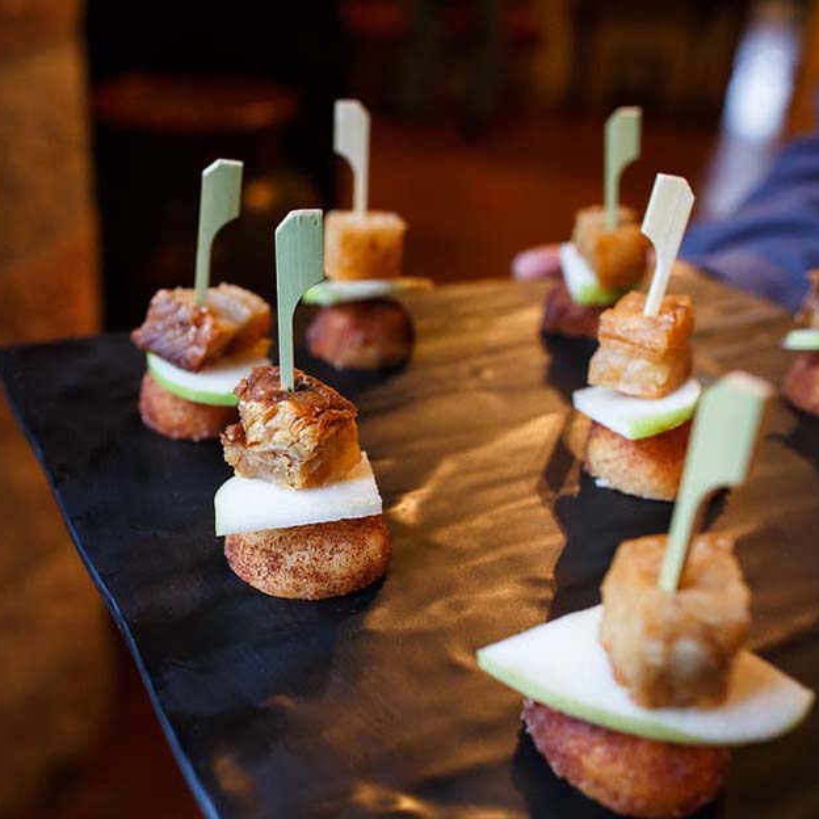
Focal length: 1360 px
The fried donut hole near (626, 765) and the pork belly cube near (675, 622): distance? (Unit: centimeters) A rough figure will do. 3cm
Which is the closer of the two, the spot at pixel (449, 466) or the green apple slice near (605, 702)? the green apple slice near (605, 702)
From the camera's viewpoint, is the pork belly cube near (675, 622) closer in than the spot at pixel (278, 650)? yes
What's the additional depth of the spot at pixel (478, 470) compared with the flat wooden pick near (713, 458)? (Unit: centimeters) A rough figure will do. 12cm
